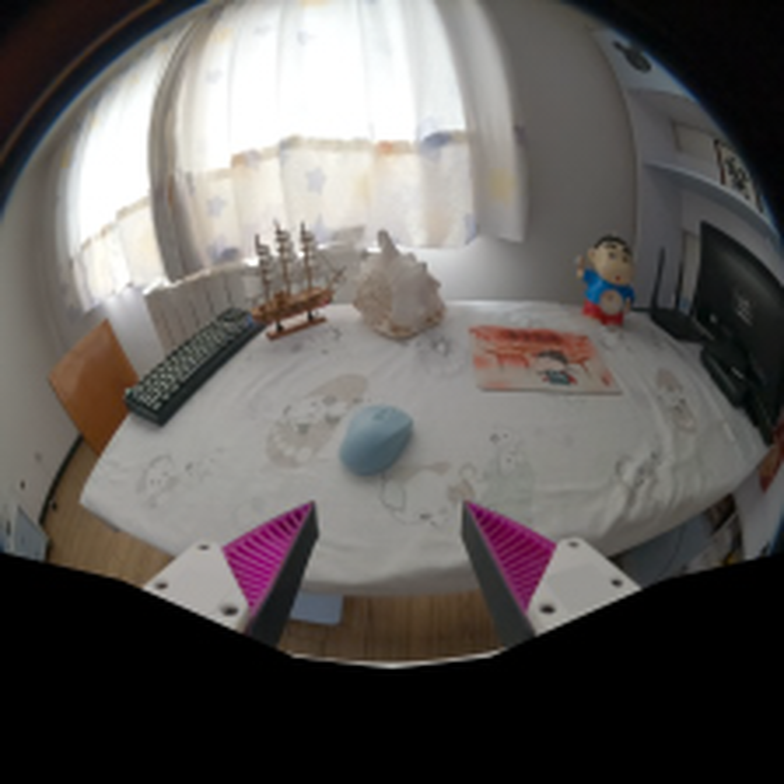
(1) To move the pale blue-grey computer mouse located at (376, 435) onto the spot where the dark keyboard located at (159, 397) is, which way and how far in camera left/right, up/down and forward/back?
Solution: left by 35.8 centimeters; up by 3.8 centimeters; forward by 5.8 centimeters
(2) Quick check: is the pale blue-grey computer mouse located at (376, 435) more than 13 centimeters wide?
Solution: no
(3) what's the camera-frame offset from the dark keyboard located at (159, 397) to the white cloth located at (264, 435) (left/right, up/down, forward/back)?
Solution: right by 20.7 centimeters; down by 4.9 centimeters; back by 1.0 centimeters
